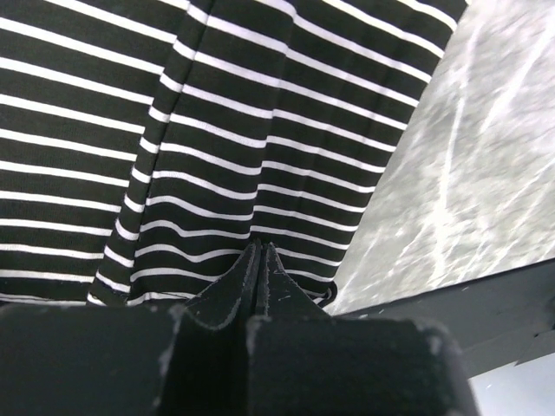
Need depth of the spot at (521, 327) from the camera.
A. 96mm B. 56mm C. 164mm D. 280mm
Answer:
D
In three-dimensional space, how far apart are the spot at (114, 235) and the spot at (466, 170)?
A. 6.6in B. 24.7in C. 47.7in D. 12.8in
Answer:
A
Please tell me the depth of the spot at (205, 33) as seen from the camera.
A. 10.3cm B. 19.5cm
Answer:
A
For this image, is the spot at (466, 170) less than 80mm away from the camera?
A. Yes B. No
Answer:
B
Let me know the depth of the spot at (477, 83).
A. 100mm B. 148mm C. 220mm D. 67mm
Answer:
B
